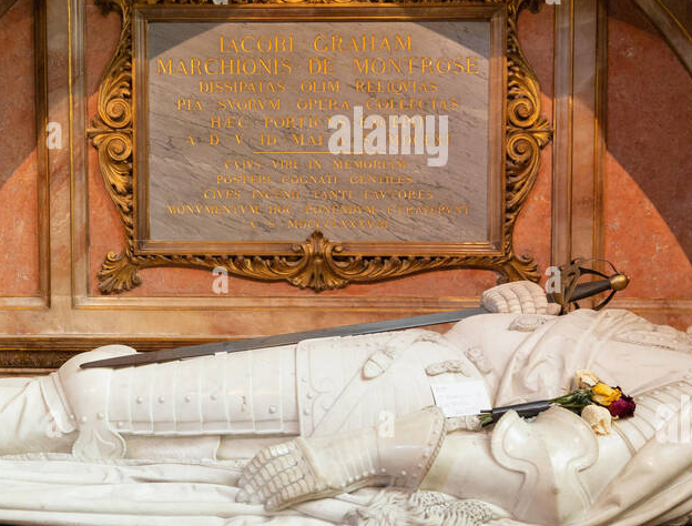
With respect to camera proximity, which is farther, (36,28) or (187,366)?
(36,28)

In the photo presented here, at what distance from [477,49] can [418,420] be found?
2.19m

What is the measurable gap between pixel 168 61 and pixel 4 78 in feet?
2.56

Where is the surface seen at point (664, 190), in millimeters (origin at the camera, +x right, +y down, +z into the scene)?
(1491, -340, 4588)

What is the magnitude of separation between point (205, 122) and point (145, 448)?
1.82 m

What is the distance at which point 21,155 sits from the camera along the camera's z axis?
4.74 m

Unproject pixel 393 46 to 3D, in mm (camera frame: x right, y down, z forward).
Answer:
(221, -1018, 4611)

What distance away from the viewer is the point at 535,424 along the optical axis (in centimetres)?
305

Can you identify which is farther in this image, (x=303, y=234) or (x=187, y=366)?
(x=303, y=234)

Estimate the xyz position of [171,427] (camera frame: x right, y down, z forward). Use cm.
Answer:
(-57, 53, 333)

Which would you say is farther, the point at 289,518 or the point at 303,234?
the point at 303,234

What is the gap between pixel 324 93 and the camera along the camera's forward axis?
4.64 m

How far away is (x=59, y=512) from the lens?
3125mm

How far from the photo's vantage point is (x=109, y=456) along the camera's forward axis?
336 cm

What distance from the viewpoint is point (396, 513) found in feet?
9.66

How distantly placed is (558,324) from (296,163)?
171cm

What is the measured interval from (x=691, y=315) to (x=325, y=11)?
2.21 meters

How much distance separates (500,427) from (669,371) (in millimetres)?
630

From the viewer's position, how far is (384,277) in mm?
4675

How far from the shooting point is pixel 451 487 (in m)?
3.02

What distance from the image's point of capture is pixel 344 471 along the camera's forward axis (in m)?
3.00
